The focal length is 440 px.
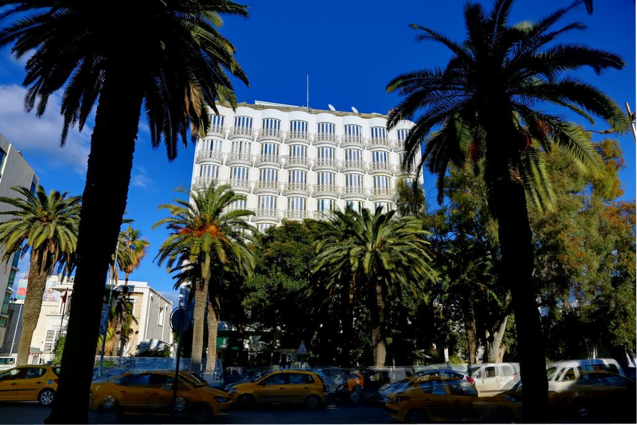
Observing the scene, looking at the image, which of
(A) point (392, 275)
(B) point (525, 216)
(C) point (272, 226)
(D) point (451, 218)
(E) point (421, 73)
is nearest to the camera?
(B) point (525, 216)

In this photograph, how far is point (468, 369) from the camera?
23.0 metres

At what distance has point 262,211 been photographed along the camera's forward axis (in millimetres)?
46906

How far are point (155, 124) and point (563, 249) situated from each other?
22320mm

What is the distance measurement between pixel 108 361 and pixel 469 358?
2345cm

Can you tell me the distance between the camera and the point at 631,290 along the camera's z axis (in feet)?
86.0

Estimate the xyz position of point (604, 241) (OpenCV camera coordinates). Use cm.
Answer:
(1655, 169, 2530)

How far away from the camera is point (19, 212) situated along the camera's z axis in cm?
2594

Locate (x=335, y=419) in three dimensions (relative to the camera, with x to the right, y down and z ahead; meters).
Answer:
(0.53, 6.43, 13.63)

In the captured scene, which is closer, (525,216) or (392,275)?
(525,216)

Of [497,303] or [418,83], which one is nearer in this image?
[418,83]

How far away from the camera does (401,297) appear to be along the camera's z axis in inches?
1170

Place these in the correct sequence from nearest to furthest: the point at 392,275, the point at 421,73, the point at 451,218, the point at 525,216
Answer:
the point at 525,216 < the point at 421,73 < the point at 392,275 < the point at 451,218

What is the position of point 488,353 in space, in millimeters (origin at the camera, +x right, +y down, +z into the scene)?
(13198, 10946, 34094)

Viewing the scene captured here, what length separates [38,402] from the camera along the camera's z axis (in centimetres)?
1505

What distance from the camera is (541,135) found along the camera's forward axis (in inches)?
520

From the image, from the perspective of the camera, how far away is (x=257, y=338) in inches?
1662

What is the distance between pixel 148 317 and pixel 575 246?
3818cm

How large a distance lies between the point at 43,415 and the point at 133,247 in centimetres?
3194

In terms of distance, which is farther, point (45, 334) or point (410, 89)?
point (45, 334)

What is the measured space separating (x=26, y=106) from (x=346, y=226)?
16.8m

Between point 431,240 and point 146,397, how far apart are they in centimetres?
2288

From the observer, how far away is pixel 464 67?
12703 mm
